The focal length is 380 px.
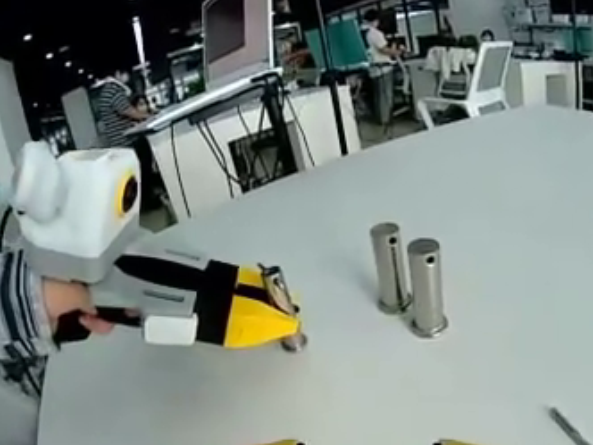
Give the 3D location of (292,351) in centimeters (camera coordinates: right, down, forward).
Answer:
(-0.4, 8.9, 25.3)

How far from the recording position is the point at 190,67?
4760 millimetres

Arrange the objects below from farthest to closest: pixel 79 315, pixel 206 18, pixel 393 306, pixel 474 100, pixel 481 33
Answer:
pixel 481 33, pixel 474 100, pixel 206 18, pixel 393 306, pixel 79 315

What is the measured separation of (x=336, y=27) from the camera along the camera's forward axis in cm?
171.1

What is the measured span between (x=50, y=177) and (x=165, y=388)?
0.169 m

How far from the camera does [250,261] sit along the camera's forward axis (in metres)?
0.392

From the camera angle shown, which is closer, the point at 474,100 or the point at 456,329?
the point at 456,329

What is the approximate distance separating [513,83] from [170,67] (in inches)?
164.28

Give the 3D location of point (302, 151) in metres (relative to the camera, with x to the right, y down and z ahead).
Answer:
(0.031, -0.419, 2.190)

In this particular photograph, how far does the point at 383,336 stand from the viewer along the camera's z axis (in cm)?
24.4

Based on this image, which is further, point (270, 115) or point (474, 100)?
point (474, 100)

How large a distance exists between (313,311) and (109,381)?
185mm

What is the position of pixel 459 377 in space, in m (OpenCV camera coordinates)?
(0.095, 0.090, 0.192)

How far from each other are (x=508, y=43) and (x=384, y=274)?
2.199m

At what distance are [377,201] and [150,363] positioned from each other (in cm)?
31.5

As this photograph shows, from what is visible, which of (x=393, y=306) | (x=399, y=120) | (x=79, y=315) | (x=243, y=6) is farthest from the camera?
(x=399, y=120)

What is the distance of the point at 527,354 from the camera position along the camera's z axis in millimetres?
190

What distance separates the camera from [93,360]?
303 millimetres

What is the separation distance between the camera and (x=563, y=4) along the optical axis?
2627 mm

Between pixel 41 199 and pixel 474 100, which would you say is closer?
pixel 41 199

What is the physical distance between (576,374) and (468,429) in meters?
0.077

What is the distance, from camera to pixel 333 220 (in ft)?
1.430

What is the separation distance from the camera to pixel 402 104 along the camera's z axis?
4.374m
